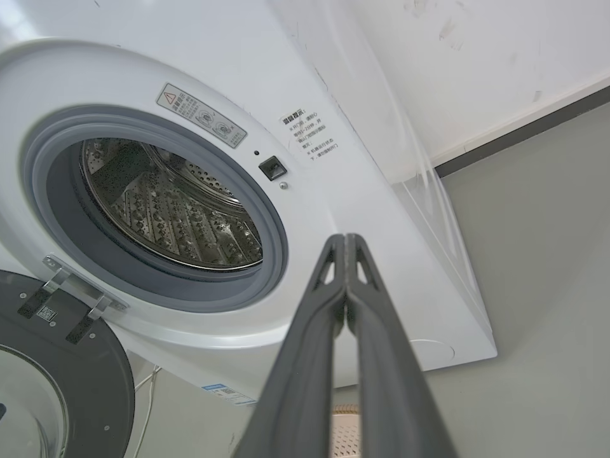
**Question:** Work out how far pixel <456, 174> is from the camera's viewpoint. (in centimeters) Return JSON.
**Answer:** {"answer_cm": 89.3}

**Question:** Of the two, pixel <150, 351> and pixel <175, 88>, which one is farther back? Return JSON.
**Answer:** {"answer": "pixel <150, 351>"}

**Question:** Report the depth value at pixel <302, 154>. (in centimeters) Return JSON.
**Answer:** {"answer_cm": 29.2}

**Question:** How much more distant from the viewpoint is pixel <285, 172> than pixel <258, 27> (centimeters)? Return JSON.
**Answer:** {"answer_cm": 10.0}

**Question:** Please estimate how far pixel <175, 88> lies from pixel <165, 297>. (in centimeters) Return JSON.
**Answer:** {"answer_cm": 35.8}

